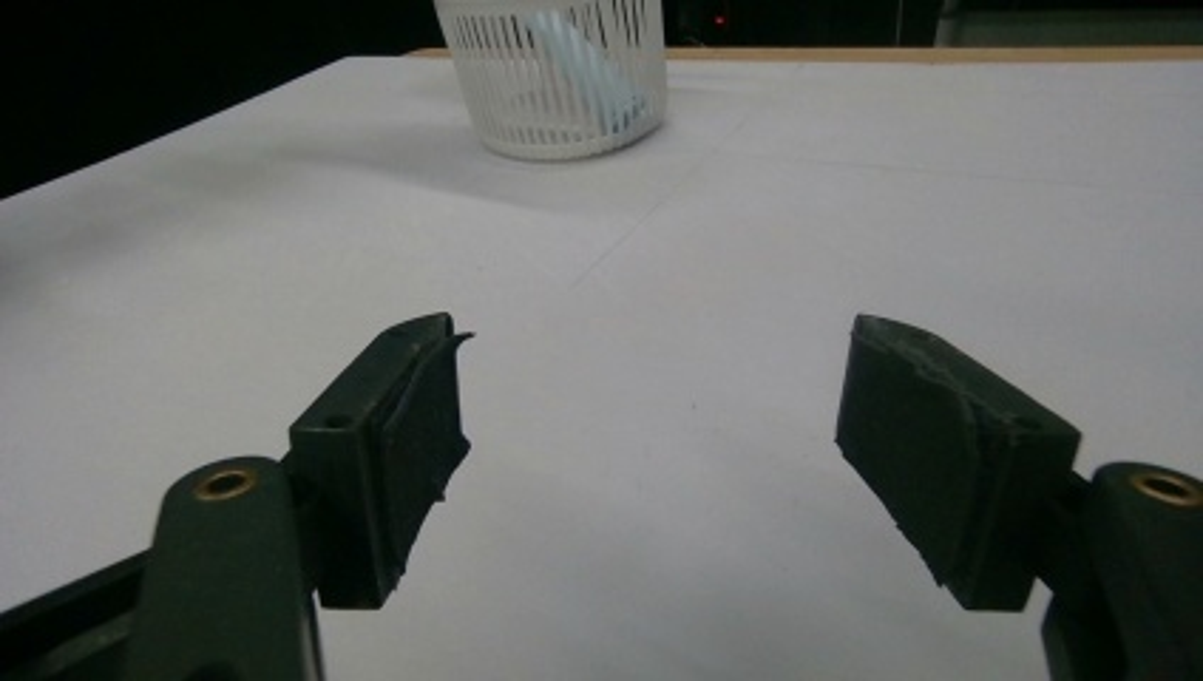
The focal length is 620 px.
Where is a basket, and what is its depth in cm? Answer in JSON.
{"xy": [557, 58], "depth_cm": 31.0}
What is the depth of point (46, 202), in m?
0.45
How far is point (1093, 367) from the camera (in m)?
0.18
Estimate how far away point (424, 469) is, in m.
0.09
